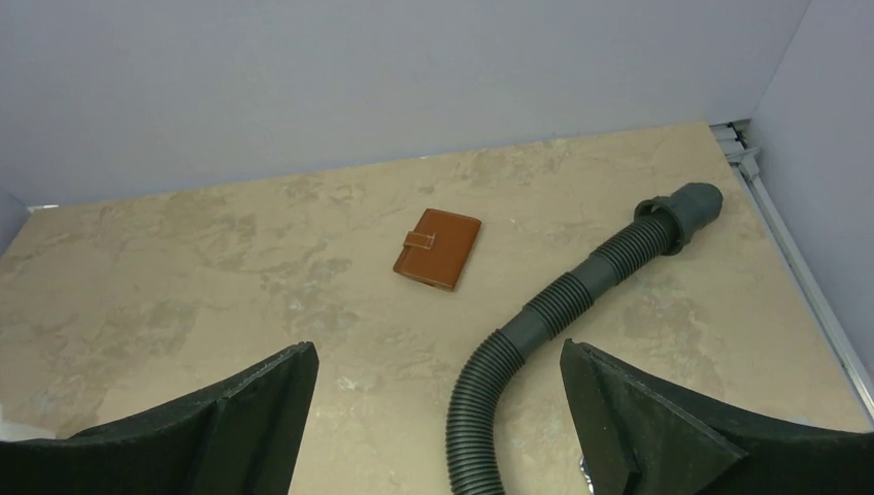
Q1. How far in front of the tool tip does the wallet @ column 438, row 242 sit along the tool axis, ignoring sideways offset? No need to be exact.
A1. Roughly 31 cm.

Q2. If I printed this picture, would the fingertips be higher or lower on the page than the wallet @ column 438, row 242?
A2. Lower.

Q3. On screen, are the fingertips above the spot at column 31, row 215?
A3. No.

